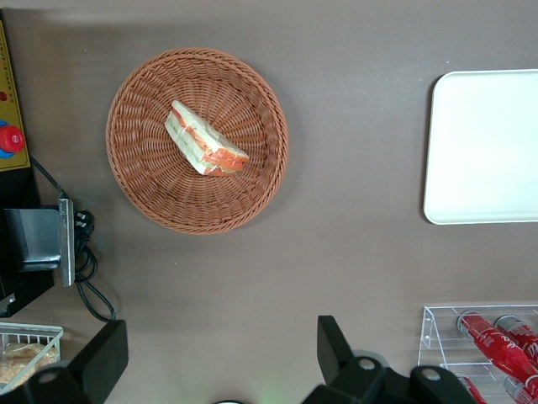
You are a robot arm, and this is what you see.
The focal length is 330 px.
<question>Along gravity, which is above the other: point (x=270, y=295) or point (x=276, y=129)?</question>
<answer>Point (x=276, y=129).</answer>
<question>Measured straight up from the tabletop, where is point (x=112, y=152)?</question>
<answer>5.1 cm.</answer>
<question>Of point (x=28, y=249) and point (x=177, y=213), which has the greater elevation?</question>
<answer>Point (x=28, y=249).</answer>
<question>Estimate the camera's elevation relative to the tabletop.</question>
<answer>58.7 cm.</answer>
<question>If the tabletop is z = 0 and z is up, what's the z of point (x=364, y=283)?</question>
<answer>0.0 cm.</answer>
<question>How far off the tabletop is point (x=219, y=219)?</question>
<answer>3.8 cm.</answer>
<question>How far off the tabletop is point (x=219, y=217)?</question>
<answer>3.5 cm.</answer>
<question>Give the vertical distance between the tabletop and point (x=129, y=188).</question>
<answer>5.1 cm.</answer>
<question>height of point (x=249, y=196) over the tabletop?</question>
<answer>2.6 cm.</answer>
